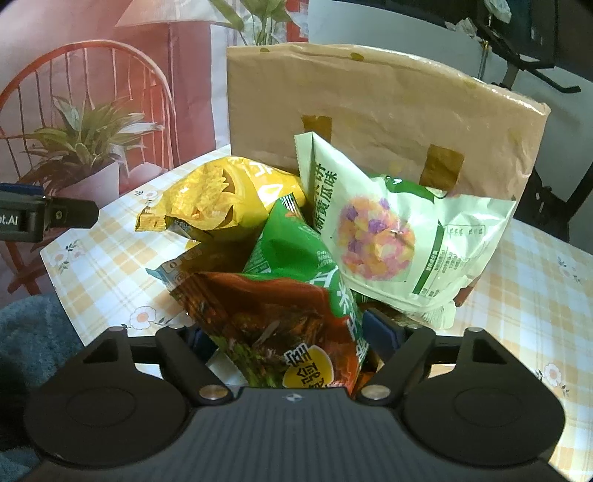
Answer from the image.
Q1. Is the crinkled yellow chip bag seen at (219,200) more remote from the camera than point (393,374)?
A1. yes

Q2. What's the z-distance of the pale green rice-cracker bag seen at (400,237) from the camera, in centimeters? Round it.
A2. roughly 16 centimeters

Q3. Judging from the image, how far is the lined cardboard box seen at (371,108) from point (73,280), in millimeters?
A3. roughly 381 millimeters

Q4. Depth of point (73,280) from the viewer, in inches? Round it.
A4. roughly 11 inches

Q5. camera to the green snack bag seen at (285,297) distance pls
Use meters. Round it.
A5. roughly 0.10 meters

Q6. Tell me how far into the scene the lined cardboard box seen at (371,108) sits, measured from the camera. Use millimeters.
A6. roughly 191 millimeters

